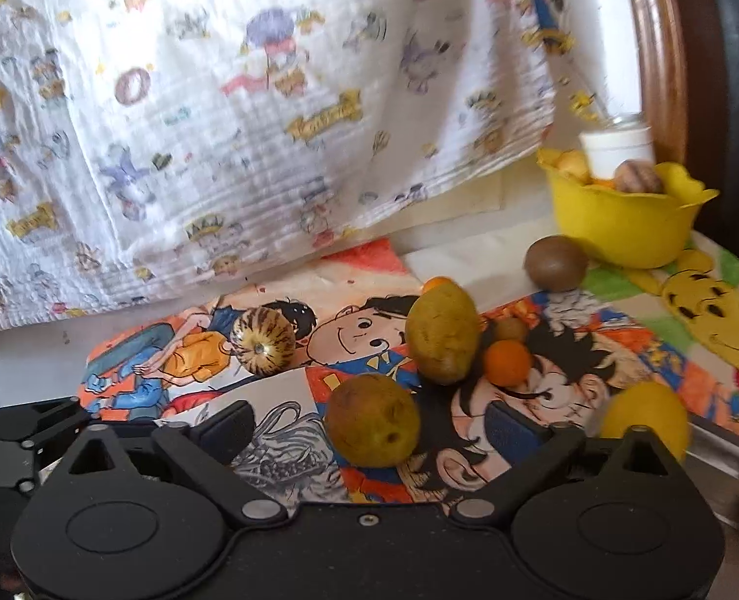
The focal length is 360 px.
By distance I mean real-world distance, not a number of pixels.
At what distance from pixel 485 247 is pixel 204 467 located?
39.2 centimetres

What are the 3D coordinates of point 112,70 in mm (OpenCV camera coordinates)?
(-216, -197, 204)

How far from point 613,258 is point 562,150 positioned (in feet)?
0.579

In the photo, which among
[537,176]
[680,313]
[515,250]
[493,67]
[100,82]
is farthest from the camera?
[537,176]

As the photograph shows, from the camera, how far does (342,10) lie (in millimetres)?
235

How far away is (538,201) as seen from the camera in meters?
0.444

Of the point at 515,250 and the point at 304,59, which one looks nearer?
the point at 304,59

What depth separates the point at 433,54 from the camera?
12.21 inches

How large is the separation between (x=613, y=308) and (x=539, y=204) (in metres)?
0.221

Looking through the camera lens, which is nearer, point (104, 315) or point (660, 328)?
point (660, 328)

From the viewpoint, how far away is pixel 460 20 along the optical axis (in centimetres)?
29.2

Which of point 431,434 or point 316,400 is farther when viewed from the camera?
point 316,400

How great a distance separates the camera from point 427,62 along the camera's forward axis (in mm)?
313

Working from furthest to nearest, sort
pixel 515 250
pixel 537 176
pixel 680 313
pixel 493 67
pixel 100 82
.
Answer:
pixel 537 176, pixel 515 250, pixel 493 67, pixel 680 313, pixel 100 82

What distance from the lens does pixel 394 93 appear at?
31.1 centimetres

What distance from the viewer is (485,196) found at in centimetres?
42.1

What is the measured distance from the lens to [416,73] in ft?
1.036

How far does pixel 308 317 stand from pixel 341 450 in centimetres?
17.6

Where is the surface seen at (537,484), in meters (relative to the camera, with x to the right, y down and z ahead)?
(0.034, 0.036, 0.060)

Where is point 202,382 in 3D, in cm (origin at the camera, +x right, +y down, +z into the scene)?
(-14.1, 6.8, 27.9)

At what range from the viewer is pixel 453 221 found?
1.395 ft

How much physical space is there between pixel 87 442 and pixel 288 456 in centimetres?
15.6

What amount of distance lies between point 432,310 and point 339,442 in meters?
0.105
